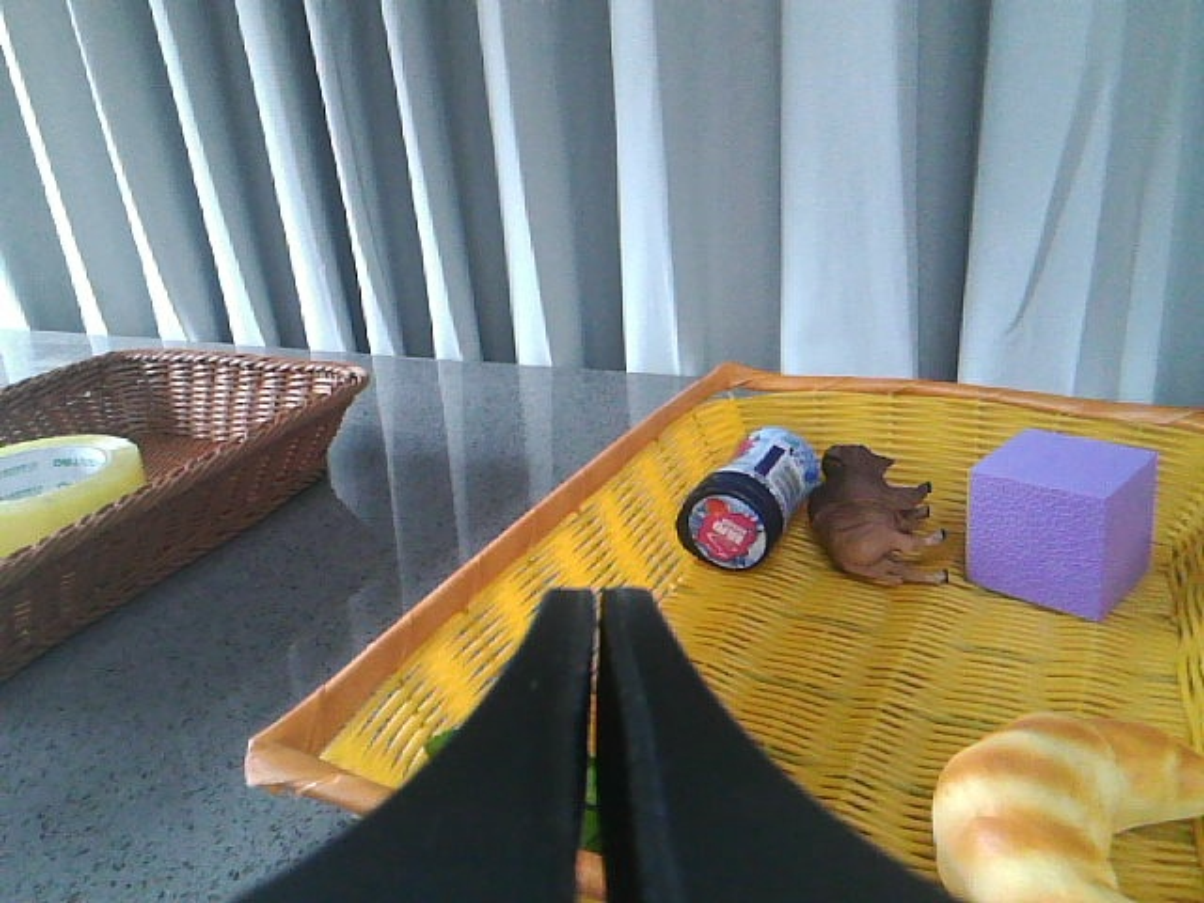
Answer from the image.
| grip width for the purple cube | 3.3 in |
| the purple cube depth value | 15.8 in |
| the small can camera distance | 17.6 in |
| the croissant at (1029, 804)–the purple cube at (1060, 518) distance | 6.7 in |
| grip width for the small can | 1.7 in |
